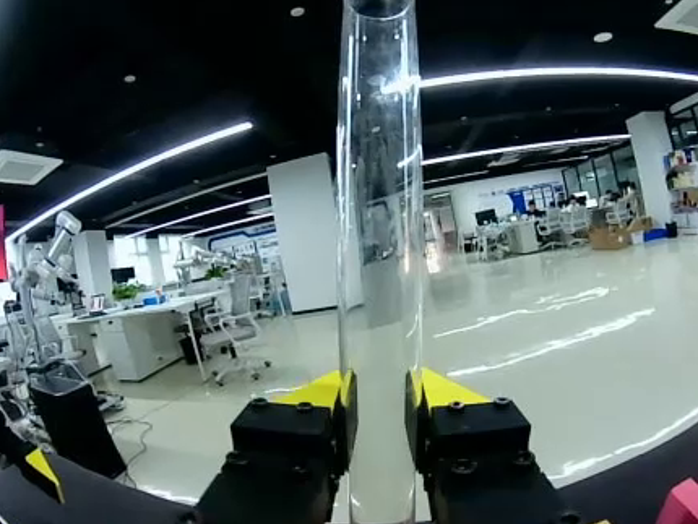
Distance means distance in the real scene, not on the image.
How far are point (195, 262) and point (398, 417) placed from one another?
188.93 inches

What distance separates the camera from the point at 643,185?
166.35 inches

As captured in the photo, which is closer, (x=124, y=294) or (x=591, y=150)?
(x=124, y=294)

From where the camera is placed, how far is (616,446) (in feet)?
3.116

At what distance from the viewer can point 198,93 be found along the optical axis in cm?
277.4

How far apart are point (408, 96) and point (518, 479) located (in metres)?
0.100

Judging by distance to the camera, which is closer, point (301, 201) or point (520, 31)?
point (520, 31)

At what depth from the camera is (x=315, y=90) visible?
3.287 m

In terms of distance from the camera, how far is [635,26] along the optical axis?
1.982 m

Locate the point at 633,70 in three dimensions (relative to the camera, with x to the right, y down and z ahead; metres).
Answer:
(3.579, -2.474, 2.724)

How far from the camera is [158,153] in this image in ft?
12.027

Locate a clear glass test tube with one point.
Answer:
[379,244]

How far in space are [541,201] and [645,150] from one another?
232.6 cm

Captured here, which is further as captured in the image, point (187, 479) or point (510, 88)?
point (510, 88)

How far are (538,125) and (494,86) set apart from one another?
1568 mm

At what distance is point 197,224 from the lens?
5663mm

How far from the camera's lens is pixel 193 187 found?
208.69 inches

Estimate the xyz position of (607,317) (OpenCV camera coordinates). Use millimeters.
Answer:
(2132, 495, 2241)
